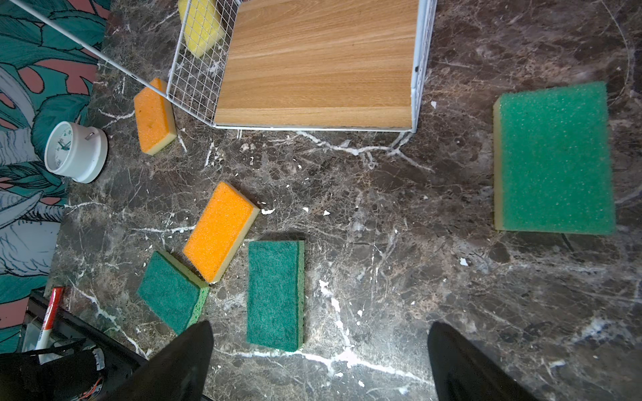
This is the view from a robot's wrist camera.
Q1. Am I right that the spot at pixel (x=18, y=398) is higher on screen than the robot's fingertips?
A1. no

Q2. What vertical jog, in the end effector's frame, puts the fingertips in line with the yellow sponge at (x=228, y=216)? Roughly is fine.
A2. down by 6 cm

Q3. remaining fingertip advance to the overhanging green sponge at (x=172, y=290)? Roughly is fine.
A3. 18 cm

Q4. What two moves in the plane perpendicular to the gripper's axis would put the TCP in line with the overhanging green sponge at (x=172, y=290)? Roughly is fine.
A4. left by 22 cm and down by 16 cm

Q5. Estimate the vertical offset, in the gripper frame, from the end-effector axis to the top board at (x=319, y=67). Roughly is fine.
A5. up by 11 cm

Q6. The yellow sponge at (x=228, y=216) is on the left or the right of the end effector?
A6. left

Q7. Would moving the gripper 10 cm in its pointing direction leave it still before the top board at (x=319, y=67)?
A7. yes

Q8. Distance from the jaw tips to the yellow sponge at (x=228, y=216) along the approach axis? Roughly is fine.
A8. 21 cm

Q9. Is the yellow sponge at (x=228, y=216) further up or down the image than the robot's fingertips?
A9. up

